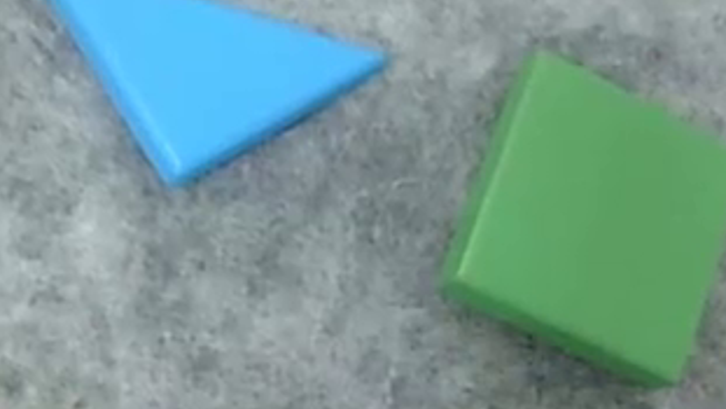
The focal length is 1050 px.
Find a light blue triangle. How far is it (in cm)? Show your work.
Location: (197, 78)
Opposite edges: (159, 173), (211, 1)
Apparent size = sqrt((211 - 159)^2 + (173 - 1)^2) = 180 px
Actual size: about 2.4 cm
Depth = focal length * actual size / apparent size = 1050 * 2.4 / 180 = 14.0 cm
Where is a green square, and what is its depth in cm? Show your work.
Location: (598, 216)
Opposite edges: (550, 341), (648, 101)
Apparent size = sqrt((648 - 550)^2 + (341 - 101)^2) = 259 px
Actual size: about 3.6 cm
Depth = focal length * actual size / apparent size = 1050 * 3.6 / 259 = 14.6 cm
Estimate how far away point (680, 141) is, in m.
0.147
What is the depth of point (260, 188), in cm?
14.4
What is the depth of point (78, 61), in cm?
14.1
